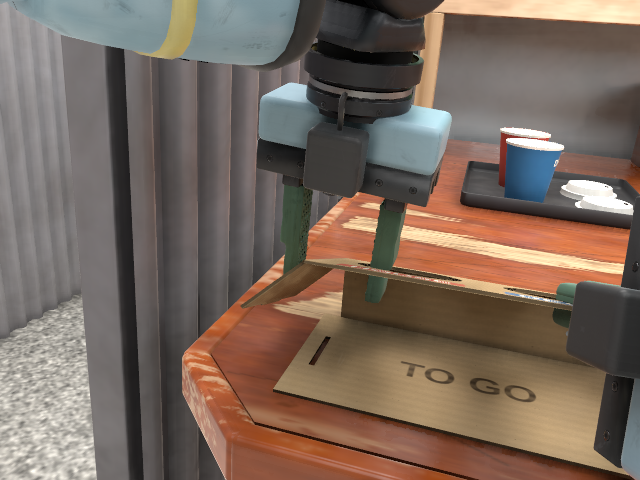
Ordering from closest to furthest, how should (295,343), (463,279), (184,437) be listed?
(463,279)
(295,343)
(184,437)

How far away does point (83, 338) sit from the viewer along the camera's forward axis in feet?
6.131

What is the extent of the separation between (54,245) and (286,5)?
6.634 feet

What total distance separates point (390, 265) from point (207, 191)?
291 mm

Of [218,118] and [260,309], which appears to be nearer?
[260,309]

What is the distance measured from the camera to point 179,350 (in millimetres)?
584

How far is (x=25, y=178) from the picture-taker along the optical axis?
5.925 feet

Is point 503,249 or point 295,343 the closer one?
point 295,343

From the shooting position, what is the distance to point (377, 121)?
1.046 feet

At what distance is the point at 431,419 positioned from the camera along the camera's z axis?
0.343m

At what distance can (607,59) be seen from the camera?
128.4 centimetres

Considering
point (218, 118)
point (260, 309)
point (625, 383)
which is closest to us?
point (625, 383)

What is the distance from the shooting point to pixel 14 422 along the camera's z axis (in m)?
1.460

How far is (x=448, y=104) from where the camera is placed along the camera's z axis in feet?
4.633

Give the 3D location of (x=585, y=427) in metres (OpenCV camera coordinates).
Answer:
(0.164, 0.116, 0.345)

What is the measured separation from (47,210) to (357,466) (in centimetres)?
189.4

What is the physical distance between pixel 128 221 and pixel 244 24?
0.309m

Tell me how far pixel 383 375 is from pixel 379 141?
0.163 meters

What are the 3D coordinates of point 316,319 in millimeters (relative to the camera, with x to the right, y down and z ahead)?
(-3, 65, 461)

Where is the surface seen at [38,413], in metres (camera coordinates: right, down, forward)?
(-0.754, 0.465, 1.500)

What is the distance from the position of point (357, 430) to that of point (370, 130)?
17.7 cm

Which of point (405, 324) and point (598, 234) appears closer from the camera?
point (405, 324)

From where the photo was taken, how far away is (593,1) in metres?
0.985
